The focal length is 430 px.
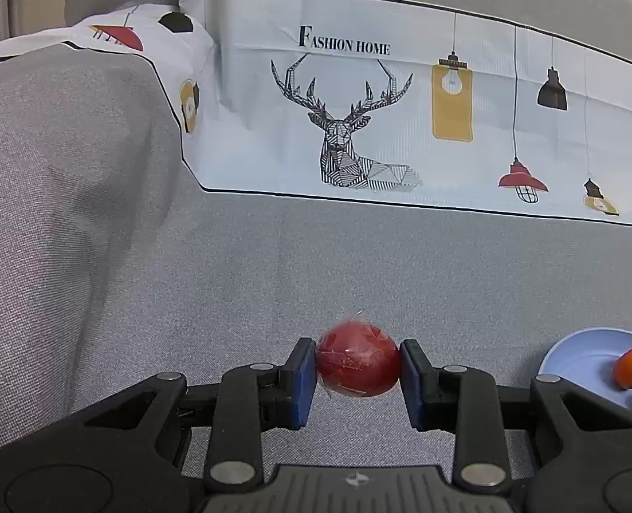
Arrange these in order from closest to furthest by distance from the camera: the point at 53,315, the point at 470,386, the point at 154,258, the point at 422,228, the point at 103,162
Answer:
the point at 470,386, the point at 53,315, the point at 103,162, the point at 154,258, the point at 422,228

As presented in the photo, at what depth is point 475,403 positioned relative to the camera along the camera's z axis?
8.4 centimetres

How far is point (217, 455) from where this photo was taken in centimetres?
6.7

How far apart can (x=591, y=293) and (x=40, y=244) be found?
0.472m

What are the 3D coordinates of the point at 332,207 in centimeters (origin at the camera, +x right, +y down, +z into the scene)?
(1.7, -5.3, 46.0)

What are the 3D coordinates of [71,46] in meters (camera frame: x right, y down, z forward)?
(-0.233, -0.190, 0.314)

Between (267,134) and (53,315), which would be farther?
(267,134)

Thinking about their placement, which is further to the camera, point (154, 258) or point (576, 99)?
point (576, 99)

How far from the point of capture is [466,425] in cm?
7.5

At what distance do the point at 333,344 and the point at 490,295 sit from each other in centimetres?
27.5

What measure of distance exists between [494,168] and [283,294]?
36.5cm

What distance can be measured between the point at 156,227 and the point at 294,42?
0.319 metres

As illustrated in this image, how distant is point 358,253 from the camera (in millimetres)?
402

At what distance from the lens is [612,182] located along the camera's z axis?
56.0cm

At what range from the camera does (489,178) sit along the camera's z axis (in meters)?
0.534

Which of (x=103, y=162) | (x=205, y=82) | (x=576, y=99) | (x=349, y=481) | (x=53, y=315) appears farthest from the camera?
(x=576, y=99)

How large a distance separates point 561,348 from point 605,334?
0.185 feet

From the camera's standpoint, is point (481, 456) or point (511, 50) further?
point (511, 50)

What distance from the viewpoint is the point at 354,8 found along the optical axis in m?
0.511

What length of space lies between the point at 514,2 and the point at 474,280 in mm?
453

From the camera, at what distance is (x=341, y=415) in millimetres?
262

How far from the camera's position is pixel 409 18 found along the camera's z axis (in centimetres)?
52.0

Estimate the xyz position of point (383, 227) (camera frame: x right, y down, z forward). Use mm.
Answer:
(70, -30, 442)
